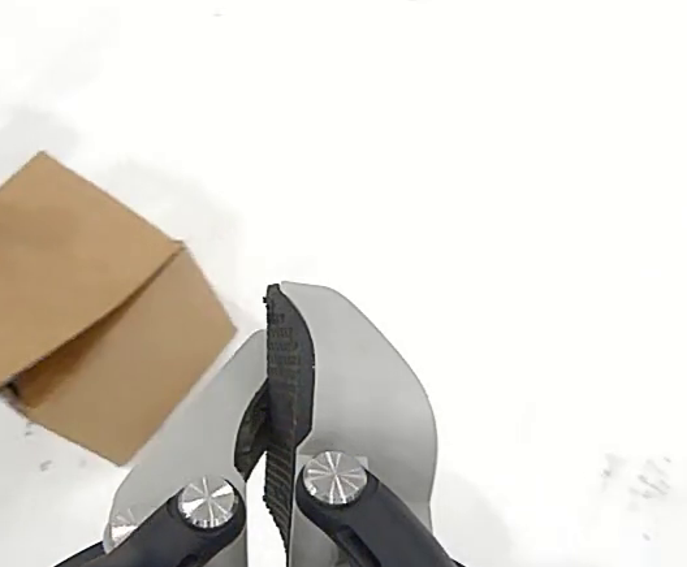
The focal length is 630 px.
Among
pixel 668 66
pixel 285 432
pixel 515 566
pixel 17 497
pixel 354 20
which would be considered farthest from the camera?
pixel 354 20

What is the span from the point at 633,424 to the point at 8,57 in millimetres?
395

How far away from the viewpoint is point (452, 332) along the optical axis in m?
0.268

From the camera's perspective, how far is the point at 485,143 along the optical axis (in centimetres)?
30.4

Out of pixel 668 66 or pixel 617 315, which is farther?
pixel 668 66

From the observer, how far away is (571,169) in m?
0.293

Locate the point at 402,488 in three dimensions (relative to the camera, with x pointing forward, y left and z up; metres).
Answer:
(0.093, -0.008, -0.031)

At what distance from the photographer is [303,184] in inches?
12.12

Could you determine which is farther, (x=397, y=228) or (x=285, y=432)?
(x=397, y=228)

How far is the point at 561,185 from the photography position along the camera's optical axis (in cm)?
29.1

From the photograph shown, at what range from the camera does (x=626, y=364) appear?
9.98 inches

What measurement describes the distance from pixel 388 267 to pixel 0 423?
0.193 m

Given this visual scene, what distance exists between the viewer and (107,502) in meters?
0.254

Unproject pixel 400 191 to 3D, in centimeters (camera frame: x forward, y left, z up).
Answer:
(29.9, -2.3, 4.3)

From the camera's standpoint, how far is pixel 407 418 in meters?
0.101

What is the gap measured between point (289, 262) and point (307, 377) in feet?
0.630

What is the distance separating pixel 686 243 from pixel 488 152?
9.5 cm
